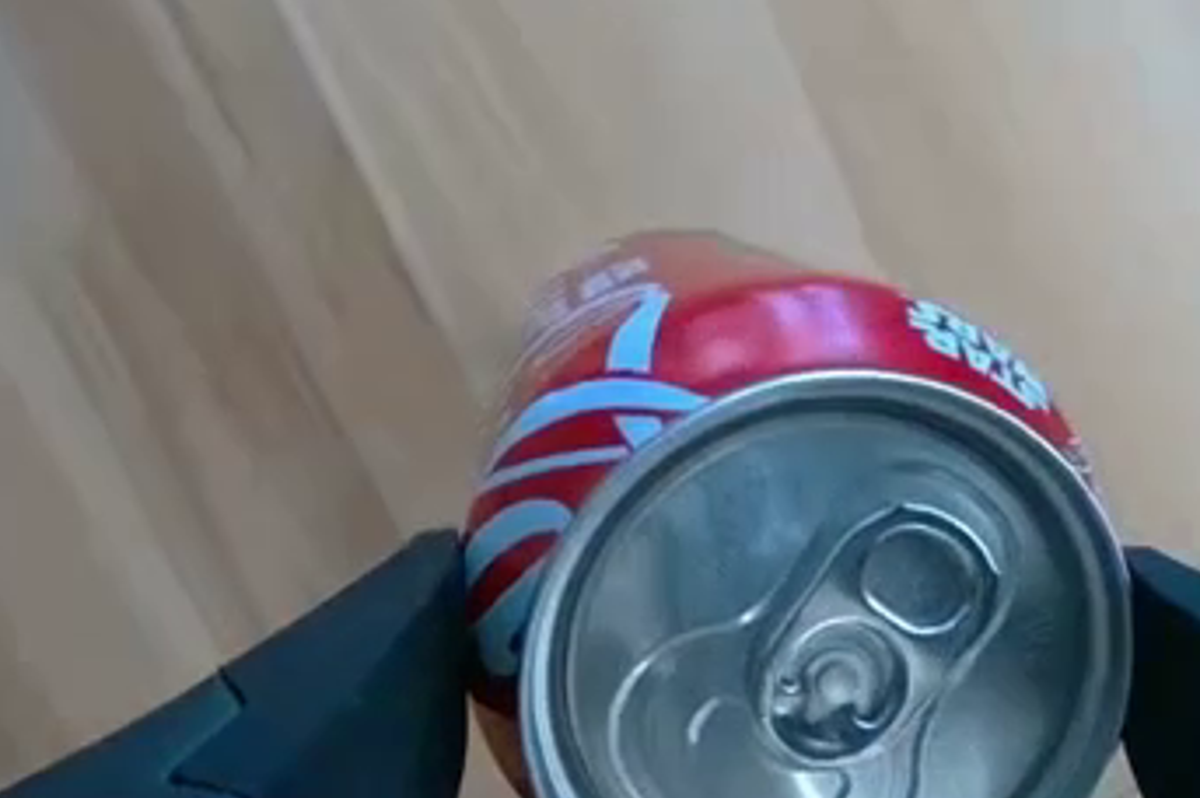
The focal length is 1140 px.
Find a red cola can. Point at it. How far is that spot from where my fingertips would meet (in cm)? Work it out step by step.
Where the fingertips would meet: at (822, 587), depth ≈ 10.9 cm
Red cola can: at (795, 558), depth ≈ 9.1 cm
Ahead = object depth − fingertip depth = 9.1 − 10.9 = -1.8 cm
Right of the fingertips ≈ -0.4 cm
Down from the fingertips ≈ -0.5 cm
Total distance = √(ahead² + right² + down²) = √((-1.8)² + (-0.4)² + (-0.5)²) = 1.9 cm
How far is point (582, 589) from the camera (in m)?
0.089
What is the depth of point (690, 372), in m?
0.092
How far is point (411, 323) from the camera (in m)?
0.360
